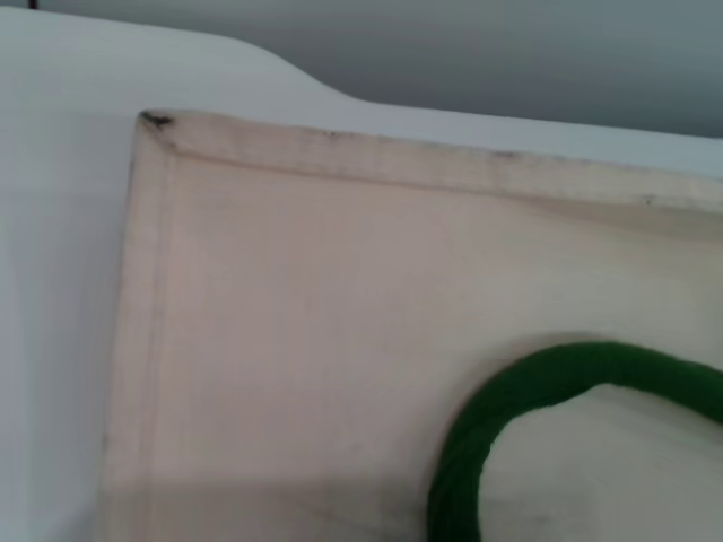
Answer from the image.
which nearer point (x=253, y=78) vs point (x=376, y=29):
point (x=253, y=78)
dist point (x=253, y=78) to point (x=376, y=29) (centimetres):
7.2
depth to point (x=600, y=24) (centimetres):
32.1
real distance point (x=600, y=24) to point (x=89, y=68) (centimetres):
22.4
